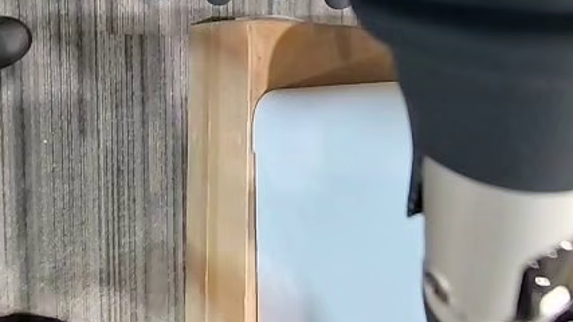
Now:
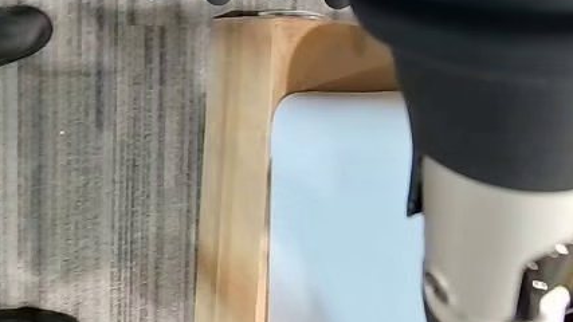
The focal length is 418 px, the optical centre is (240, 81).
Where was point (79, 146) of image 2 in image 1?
[63, 154]
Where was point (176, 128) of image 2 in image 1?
[159, 132]
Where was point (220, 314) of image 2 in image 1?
[210, 315]
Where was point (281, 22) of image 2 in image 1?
[256, 24]
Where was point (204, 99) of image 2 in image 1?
[186, 104]
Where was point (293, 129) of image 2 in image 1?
[269, 127]
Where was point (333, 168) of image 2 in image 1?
[307, 161]
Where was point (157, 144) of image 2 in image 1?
[141, 149]
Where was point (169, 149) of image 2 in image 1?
[153, 153]
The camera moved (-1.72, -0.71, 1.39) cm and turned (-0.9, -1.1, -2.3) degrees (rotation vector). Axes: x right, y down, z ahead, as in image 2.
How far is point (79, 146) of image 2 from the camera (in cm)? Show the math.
Match in image 1: (63, 154)
Lens distortion: small
Without the rotation = (63, 154) rotated by (0.9, 1.1, 2.3) degrees = (70, 140)
Parallax in x = 70 - 79 = -9 px, too small to triangulate
Depth ≈ 55.5 cm
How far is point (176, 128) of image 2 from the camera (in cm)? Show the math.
Match in image 1: (159, 132)
Lens distortion: small
Without the rotation = (159, 132) rotated by (0.9, 1.1, 2.3) degrees = (166, 122)
Parallax in x = 166 - 176 = -10 px
Pixels from centre = 166 - 240 = -74 px
Depth = (focal length × move right - pixels from centre × move ahead) / parallax = (418 × (-1.72) - (-74) × 1.39) / (-10) = (-718.96 - (-102.86)) / (-10) = -616.1 / (-10) = 61.6 cm
